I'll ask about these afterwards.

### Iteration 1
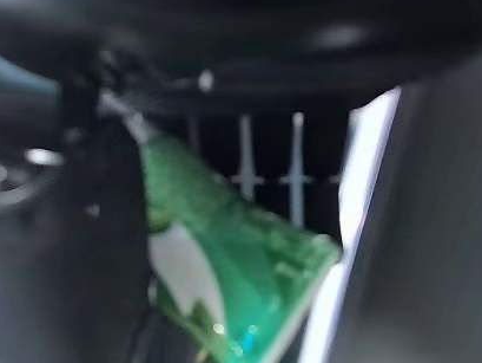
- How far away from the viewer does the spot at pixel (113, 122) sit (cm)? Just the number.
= 6.8
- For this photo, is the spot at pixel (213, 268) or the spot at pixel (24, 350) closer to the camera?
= spot at pixel (24, 350)

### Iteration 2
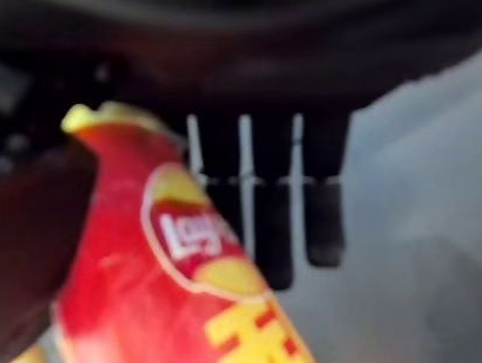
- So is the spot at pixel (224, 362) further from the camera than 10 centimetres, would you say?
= No
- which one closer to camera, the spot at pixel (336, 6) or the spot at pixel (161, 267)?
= spot at pixel (336, 6)
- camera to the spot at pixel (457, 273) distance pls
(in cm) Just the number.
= 20.6
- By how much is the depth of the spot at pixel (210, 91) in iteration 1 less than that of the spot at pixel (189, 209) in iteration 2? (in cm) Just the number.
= 2.7

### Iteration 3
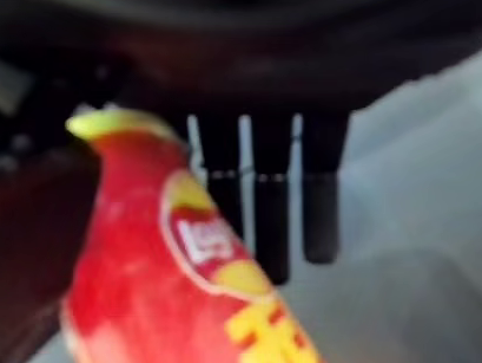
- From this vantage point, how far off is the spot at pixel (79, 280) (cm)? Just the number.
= 8.5
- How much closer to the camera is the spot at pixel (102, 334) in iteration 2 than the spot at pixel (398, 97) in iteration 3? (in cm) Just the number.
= 14.4
